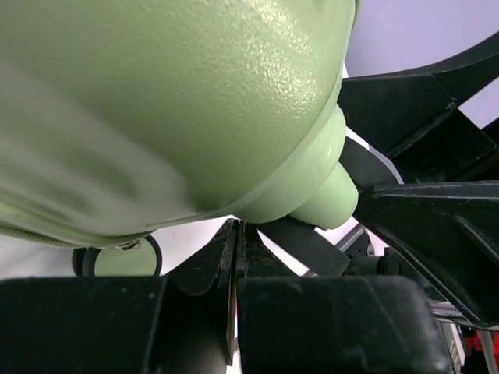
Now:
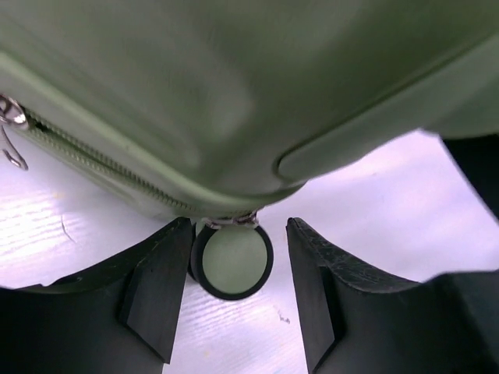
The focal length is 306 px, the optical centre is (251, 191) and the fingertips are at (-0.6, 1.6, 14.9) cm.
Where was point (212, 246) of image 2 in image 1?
[104, 256]
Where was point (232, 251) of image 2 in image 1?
[125, 256]
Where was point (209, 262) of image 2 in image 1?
[102, 262]
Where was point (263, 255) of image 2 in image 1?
[154, 257]
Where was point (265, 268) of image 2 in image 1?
[156, 264]
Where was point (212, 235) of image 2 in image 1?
[100, 251]
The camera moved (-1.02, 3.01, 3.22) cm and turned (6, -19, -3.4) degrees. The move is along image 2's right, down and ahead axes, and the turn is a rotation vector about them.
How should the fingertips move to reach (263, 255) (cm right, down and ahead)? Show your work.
In image 1: (154, 257)
Lens distortion: small
Without the rotation = (154, 257) rotated by (-6, 19, 3.4) degrees = (253, 285)
Shift in y = 285 - 255 = 30 px
Pixels from centre = 285 - 191 = 94 px
Depth = (focal length · move down - pixels from centre · move ahead) / shift = (306 · 3.01 - 94 · 3.22) / 30 = (921.06 - 302.68) / 30 = 618.38 / 30 = 20.6 cm
Right of the camera = (x - centre x) · depth / focal length = (263 - 251) · 20.6 / 306 = 0.8 cm
Down from the camera = (y - centre y) · depth / focal length = (255 - 191) · 20.6 / 306 = 4.3 cm
Offset = (right, down, depth) - fingertips = (0.8, 4.3, 20.6) - (-0.6, 1.6, 14.9) = (1.4, 2.7, 5.7) cm
Would closing now pinch that exact spot? no
